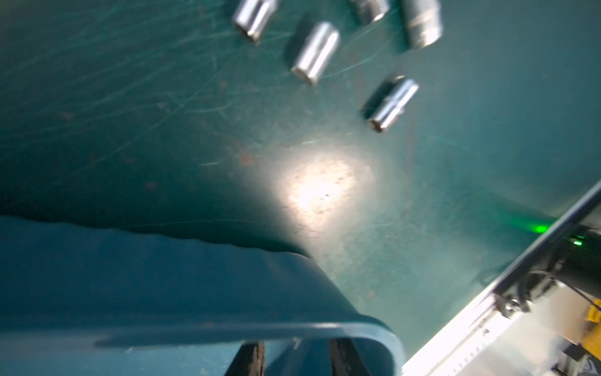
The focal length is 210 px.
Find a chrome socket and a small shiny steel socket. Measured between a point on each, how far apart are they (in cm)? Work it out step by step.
Chrome socket: pixel (253, 13), depth: about 8.3 cm
Small shiny steel socket: pixel (322, 42), depth: about 9.5 cm
Offset in the image plane: about 2.9 cm
Depth offset = 9.5 - 8.3 = 1.2 cm
Distance = sqrt(offset in the image plane^2 + depth offset^2) = sqrt(2.9^2 + 1.2^2) = 3.1 cm
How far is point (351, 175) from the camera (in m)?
0.13
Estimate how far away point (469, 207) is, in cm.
18.2
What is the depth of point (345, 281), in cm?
16.2
